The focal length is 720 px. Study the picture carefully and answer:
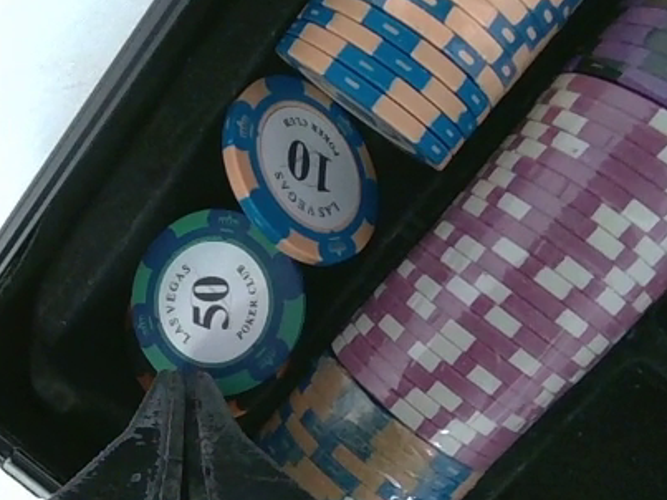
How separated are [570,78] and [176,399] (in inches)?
3.54

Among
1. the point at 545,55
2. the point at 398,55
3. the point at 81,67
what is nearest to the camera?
the point at 398,55

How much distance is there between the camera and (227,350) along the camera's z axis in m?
0.14

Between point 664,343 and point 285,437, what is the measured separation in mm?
78

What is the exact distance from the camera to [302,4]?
5.34 inches

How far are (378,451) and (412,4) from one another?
78 mm

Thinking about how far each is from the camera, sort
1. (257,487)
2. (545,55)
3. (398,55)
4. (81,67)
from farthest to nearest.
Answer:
(81,67) > (545,55) > (398,55) > (257,487)

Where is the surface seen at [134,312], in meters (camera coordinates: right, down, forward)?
(-0.041, 0.013, 0.142)

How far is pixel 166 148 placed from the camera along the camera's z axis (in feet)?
0.45

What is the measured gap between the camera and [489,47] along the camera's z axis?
12.8cm

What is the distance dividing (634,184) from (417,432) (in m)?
0.06

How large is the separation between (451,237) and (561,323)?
24 millimetres

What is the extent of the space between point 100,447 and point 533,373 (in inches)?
3.32

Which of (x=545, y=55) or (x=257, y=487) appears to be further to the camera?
(x=545, y=55)

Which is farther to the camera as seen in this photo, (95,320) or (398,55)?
(95,320)

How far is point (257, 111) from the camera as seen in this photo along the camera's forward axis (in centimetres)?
13.8

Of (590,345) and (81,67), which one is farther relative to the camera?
(81,67)

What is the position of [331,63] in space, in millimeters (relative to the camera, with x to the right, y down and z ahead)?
(-1, -32, 126)

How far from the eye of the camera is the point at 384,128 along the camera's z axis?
132mm

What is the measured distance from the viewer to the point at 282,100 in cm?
13.9

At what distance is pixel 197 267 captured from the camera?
140 mm

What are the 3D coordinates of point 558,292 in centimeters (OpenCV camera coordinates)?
(3.7, 0.8, 13.1)

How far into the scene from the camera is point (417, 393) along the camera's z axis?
0.436 feet
